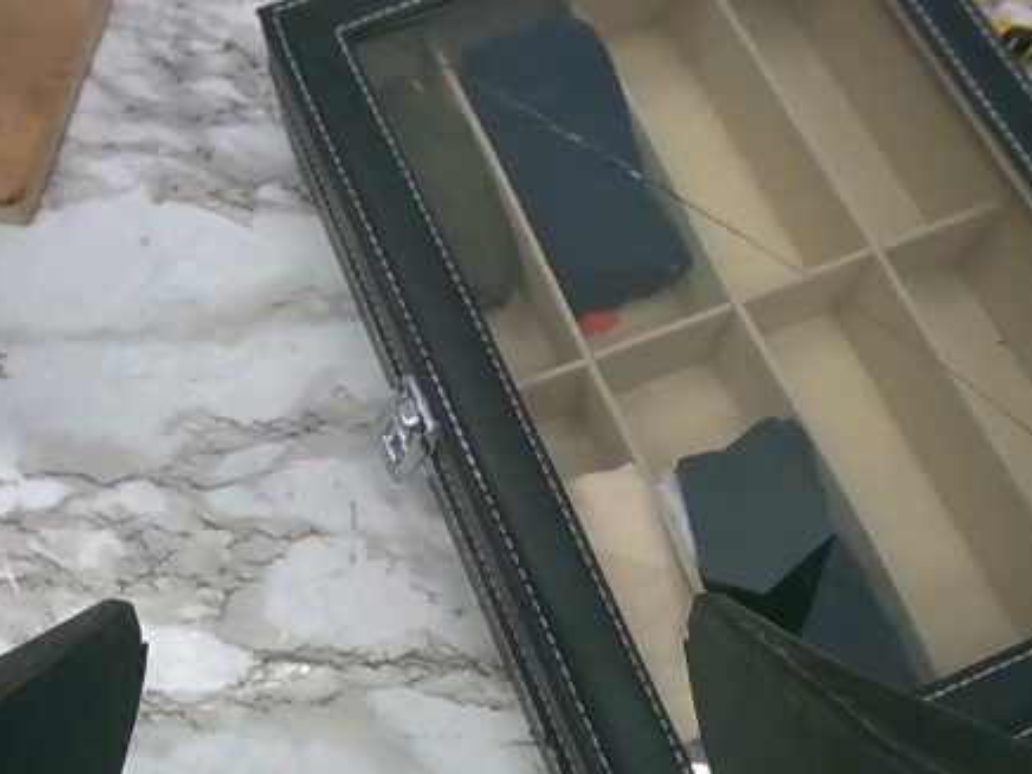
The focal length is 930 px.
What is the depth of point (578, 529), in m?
0.276
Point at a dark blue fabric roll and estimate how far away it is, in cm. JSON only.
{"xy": [573, 124], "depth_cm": 35.7}
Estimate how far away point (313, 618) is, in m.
0.352
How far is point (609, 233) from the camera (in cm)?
34.6
